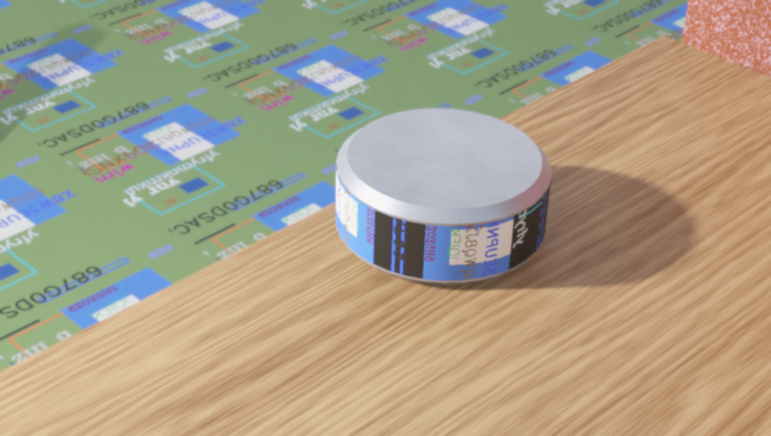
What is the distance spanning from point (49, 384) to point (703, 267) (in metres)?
0.254

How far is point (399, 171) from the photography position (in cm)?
52.5

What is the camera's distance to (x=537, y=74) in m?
2.232

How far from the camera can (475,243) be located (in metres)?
0.509

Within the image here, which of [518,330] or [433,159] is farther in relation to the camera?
[433,159]

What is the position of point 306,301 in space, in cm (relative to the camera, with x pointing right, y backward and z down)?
(-3.0, -51.2, 3.1)

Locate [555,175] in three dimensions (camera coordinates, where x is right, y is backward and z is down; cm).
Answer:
(7.4, -59.3, -1.8)

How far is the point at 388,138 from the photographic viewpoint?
1.791ft

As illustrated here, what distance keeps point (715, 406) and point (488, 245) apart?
102 mm

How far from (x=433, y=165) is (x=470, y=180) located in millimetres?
17

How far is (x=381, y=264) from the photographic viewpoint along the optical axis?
0.522m

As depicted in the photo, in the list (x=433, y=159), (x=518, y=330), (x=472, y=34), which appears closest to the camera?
(x=518, y=330)

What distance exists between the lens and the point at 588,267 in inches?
21.10

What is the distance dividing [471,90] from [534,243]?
5.452 feet

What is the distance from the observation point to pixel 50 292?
1696mm

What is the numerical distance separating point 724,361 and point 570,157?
146 millimetres

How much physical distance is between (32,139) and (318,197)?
45.0cm

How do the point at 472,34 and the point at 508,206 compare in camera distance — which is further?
the point at 472,34

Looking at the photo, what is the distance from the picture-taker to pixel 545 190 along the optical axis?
20.66 inches

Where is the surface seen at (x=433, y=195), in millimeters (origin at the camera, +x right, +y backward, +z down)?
(18, -511, -8)

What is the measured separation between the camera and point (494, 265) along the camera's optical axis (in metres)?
0.519

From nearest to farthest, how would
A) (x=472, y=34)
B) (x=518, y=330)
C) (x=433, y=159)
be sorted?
(x=518, y=330)
(x=433, y=159)
(x=472, y=34)
